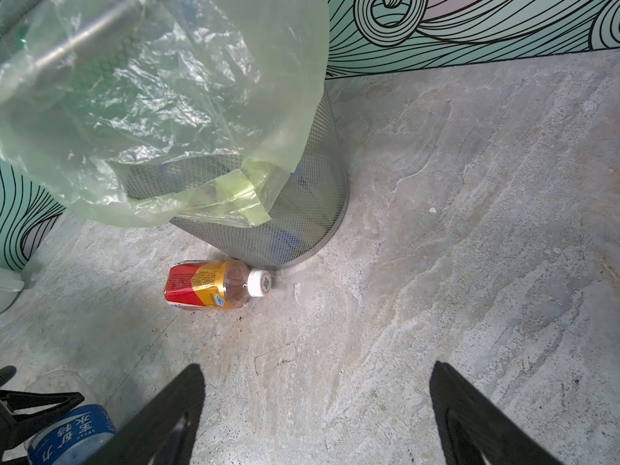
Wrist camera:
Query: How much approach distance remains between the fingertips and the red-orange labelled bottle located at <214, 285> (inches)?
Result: 7.3 in forward.
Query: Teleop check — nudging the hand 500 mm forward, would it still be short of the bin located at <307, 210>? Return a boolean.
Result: False
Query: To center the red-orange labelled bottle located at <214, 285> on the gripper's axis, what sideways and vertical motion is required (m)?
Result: It's 0.115 m left and 0.105 m down.
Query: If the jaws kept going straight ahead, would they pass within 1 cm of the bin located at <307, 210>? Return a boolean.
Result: False
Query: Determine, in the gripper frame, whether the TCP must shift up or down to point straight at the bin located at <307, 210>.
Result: The gripper should go down.
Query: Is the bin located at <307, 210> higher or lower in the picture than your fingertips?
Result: In the picture, the bin located at <307, 210> appears higher than the fingertips.
